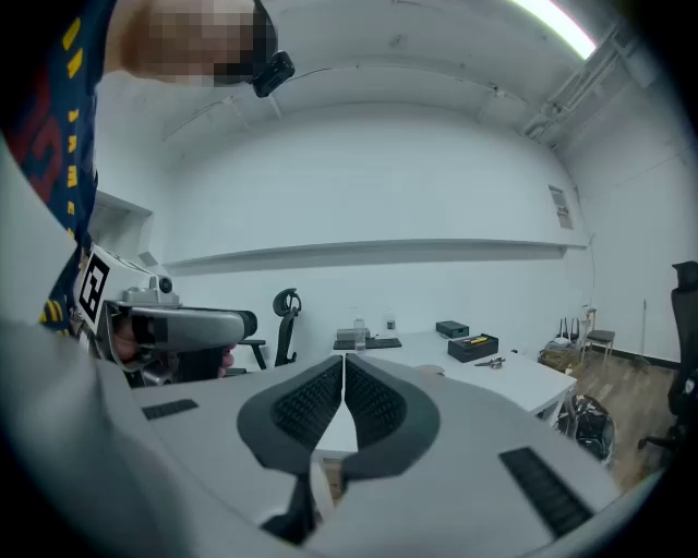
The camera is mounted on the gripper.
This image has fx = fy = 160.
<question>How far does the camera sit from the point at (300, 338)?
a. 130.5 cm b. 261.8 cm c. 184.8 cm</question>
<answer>a</answer>
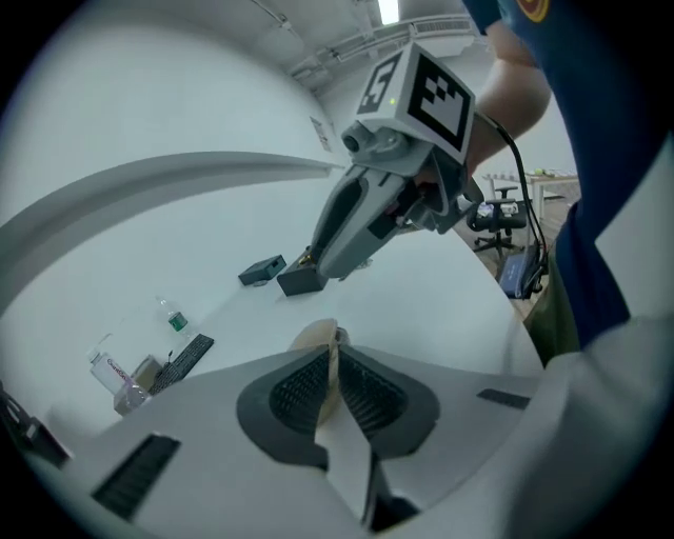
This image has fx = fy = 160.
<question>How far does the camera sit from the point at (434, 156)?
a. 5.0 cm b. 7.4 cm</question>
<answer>b</answer>
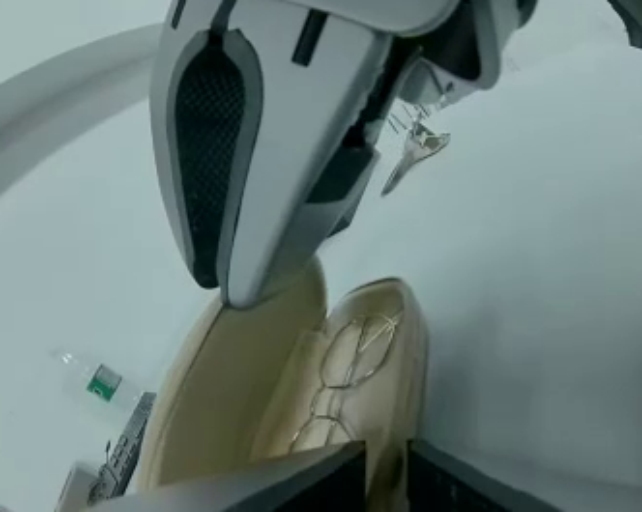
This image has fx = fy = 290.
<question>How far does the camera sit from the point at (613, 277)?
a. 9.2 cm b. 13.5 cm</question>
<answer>a</answer>
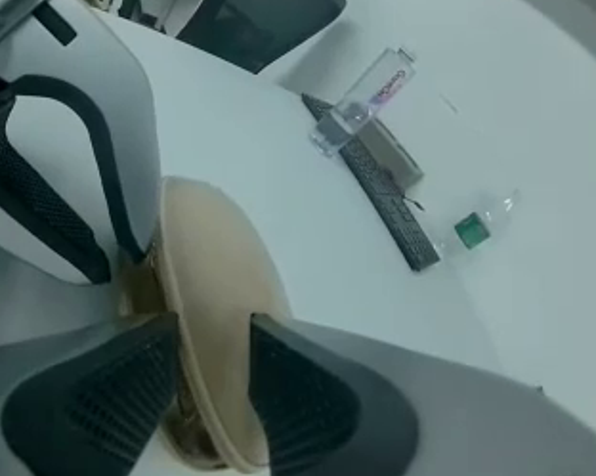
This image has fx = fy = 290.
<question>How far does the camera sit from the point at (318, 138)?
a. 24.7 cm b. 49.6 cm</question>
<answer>b</answer>
